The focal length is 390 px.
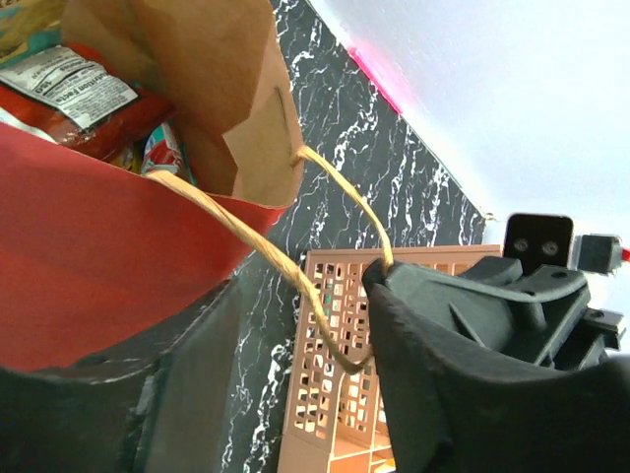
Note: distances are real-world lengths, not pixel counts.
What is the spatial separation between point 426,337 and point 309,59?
57.6 centimetres

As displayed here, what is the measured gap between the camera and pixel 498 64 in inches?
24.38

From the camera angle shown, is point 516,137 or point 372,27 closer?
point 372,27

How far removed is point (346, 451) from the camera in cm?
48.5

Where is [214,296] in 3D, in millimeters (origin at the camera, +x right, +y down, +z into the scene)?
(-30, 18, 123)

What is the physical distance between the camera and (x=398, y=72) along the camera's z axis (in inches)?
27.02

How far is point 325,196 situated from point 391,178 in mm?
183

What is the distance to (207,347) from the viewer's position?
10.2 centimetres

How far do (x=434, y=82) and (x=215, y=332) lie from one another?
0.70 m

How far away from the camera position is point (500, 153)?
802mm

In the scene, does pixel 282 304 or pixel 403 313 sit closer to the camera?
pixel 403 313

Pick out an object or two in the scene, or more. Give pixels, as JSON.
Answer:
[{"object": "white label", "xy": [69, 89]}, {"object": "cord", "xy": [318, 308]}]

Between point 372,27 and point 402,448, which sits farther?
point 372,27

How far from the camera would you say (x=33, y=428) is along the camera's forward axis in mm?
43

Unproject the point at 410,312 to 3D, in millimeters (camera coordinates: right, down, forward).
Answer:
(29, 20, 107)

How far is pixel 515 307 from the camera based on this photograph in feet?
0.57

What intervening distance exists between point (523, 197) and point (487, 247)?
64.6 centimetres

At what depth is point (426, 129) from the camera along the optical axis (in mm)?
788
